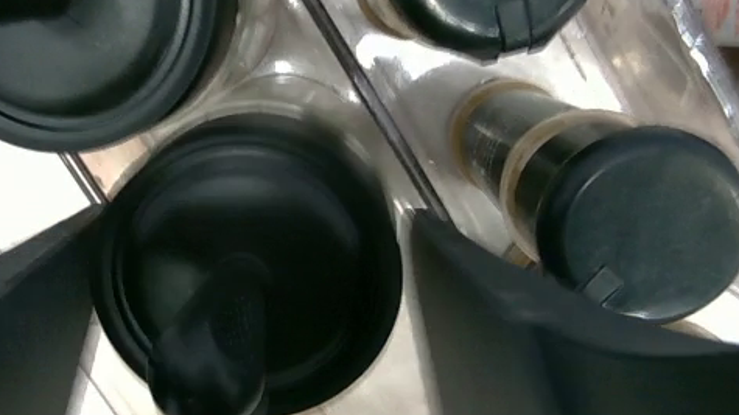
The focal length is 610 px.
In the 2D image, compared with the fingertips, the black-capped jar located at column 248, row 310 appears lower.
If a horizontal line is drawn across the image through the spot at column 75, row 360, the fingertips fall above it.
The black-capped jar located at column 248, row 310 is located 0.055 m from the end effector's fingertips.
